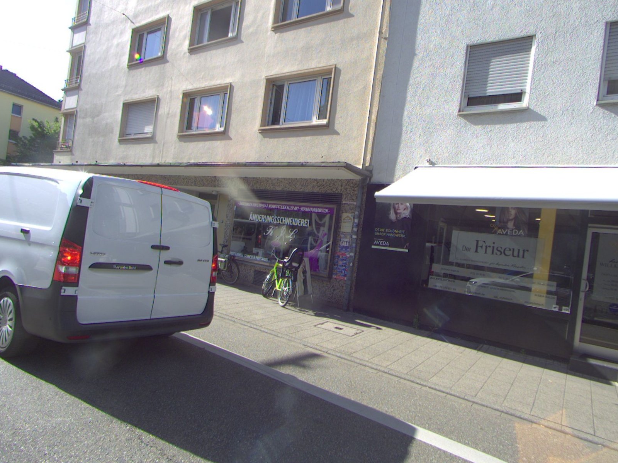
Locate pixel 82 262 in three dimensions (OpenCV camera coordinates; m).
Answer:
(-2.02, 0.27, 3.49)

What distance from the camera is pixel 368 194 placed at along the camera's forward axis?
8.36 meters

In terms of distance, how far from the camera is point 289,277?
8.24m

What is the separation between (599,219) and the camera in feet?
19.5

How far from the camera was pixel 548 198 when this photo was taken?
4789 millimetres

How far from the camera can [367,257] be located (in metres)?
8.31

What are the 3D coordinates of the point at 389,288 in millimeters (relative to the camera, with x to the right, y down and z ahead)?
(1710, 1161, 7928)

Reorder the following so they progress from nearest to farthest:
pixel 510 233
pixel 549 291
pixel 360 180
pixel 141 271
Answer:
1. pixel 141 271
2. pixel 549 291
3. pixel 510 233
4. pixel 360 180

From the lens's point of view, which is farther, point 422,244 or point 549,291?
point 422,244

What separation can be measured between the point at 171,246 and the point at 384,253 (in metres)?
5.04

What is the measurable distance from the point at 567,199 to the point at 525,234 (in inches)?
87.7

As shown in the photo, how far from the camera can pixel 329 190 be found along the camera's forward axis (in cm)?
912

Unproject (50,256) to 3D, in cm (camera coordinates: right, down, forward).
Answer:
(-230, 22, 351)

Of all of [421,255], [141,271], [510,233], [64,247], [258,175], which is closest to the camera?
[64,247]

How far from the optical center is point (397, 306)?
781 cm

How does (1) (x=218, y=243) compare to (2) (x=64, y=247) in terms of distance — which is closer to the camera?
(2) (x=64, y=247)

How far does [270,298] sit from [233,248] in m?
2.67

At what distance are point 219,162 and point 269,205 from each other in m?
2.50

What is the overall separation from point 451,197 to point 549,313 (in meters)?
2.74

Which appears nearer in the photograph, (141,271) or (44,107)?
(141,271)

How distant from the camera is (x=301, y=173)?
9003mm

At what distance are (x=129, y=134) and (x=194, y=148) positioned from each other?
14.2ft

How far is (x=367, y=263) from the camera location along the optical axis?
830 cm
